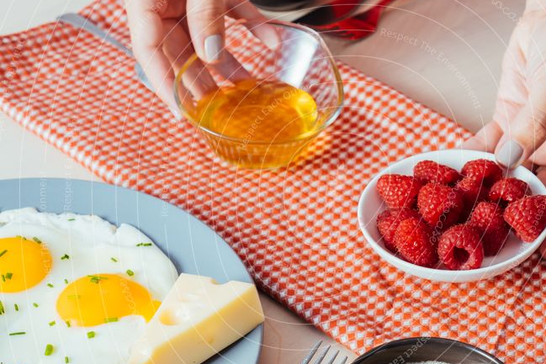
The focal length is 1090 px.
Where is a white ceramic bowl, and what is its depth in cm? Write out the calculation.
Position in the image: (440, 273)
Endpoints: (357, 204), (544, 236)
Apparent size = sqrt((544 - 357)^2 + (236 - 204)^2) = 190 px
Actual size ≈ 11.2 cm
Depth = focal length * actual size / apparent size = 1090 * 11.2 / 190 = 64.3 cm
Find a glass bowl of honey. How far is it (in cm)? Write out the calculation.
Position in the image: (263, 96)
Endpoints: (184, 114), (339, 76)
Apparent size = sqrt((339 - 184)^2 + (114 - 76)^2) = 160 px
Actual size ≈ 11.0 cm
Depth = focal length * actual size / apparent size = 1090 * 11.0 / 160 = 74.9 cm
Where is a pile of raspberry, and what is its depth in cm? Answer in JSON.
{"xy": [457, 213], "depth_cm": 63.5}
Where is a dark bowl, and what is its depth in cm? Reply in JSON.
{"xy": [429, 354], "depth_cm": 54.7}
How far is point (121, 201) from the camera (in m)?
0.672
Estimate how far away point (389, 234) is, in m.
0.635
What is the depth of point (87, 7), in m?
0.858
